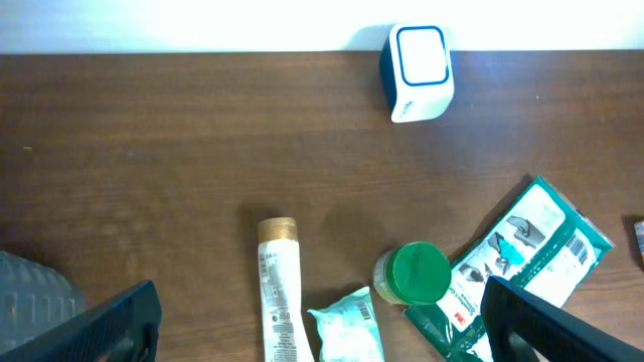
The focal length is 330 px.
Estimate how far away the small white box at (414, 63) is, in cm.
47.1
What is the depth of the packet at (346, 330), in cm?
38.1
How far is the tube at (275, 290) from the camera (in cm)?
38.9
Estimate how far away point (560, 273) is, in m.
0.438
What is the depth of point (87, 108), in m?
0.457
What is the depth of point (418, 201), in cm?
47.0
